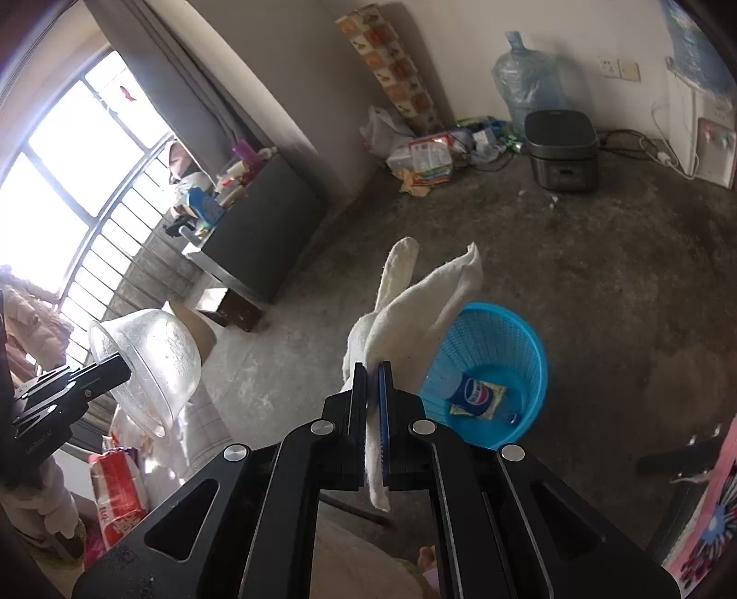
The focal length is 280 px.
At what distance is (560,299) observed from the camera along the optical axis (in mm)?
567

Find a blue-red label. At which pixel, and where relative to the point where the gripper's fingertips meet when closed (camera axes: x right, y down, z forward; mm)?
(460, 390), offset (142, 112, 325)

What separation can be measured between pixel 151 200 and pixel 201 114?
1119 mm

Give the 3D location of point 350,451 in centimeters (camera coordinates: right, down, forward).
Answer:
(-0.7, 4.0, 6.8)

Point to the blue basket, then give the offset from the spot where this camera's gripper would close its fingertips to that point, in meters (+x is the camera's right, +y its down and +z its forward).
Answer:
(495,368), offset (0.229, 0.091, 0.377)

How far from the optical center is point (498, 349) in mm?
473

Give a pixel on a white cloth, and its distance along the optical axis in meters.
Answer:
(414,303), 0.124 meters

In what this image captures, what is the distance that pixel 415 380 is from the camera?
124 mm

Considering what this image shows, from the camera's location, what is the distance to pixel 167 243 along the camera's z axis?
70.77 inches

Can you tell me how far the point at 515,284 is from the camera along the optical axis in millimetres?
651

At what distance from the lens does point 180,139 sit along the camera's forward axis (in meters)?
0.925

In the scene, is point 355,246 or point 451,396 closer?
point 451,396

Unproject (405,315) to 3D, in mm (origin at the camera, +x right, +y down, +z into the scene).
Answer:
(12, 5, 123)

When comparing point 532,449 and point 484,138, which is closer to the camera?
point 532,449

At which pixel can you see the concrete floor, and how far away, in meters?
[599,300], 0.510 meters

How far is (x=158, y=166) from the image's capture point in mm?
1527

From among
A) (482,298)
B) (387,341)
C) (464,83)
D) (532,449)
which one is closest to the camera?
(387,341)

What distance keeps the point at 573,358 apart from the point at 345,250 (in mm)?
867

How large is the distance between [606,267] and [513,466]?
2.383ft

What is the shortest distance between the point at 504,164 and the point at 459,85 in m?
0.518

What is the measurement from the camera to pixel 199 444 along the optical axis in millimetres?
220

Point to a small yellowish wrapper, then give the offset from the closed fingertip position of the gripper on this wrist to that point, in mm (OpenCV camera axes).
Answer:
(499, 392), offset (233, 135, 358)
